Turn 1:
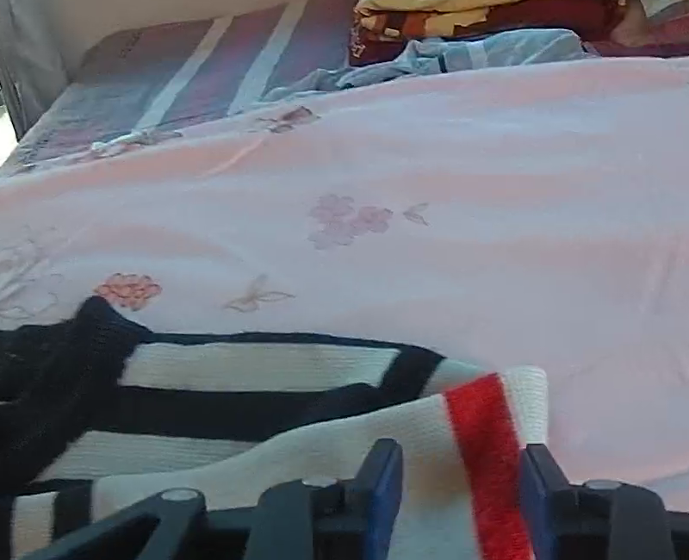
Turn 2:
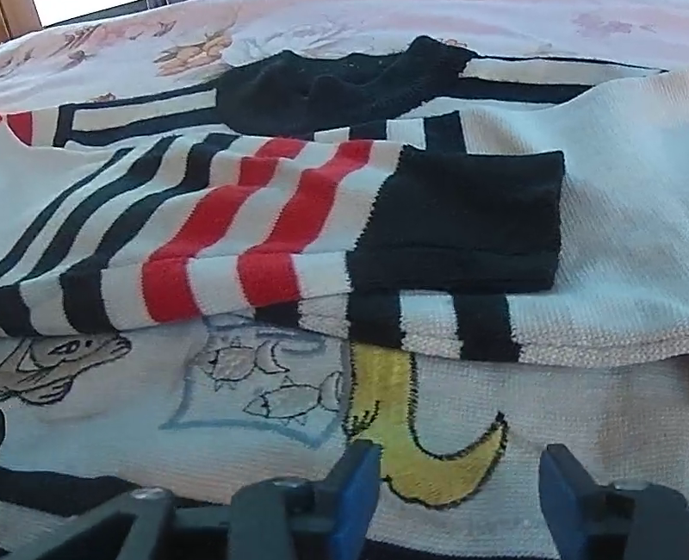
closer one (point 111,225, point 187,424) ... Point 187,424
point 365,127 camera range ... 32 centimetres
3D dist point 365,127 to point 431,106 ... 4 centimetres
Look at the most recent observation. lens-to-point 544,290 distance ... 21 centimetres
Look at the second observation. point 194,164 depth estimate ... 31 centimetres
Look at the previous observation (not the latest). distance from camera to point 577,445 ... 19 centimetres
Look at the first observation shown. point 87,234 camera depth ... 35 centimetres
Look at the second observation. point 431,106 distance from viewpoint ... 34 centimetres
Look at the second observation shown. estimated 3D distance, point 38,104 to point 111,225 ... 31 centimetres
